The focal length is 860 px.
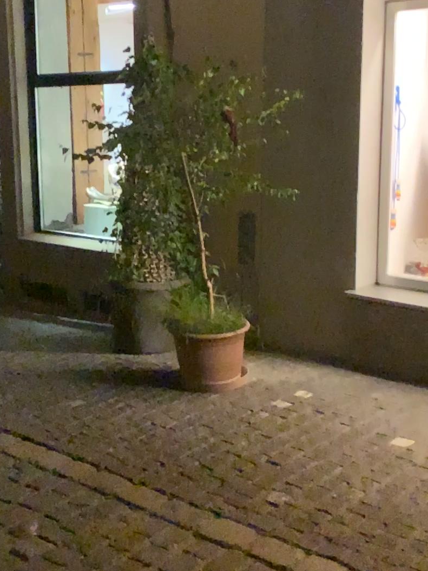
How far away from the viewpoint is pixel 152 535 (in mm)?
3406

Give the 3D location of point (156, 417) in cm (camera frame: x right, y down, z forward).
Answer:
(-31, 70, 464)

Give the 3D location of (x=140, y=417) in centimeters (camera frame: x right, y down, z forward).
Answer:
(-40, 71, 464)

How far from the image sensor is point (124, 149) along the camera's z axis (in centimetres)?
458

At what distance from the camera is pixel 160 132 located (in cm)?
459

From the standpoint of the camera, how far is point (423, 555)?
10.6ft

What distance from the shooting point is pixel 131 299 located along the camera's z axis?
4.98 meters

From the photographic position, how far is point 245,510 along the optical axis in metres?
3.59

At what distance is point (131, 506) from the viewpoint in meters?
3.65

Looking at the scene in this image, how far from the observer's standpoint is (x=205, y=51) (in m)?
4.95

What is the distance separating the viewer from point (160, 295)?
16.4ft

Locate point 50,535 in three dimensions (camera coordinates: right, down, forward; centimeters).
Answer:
(-64, 98, 340)
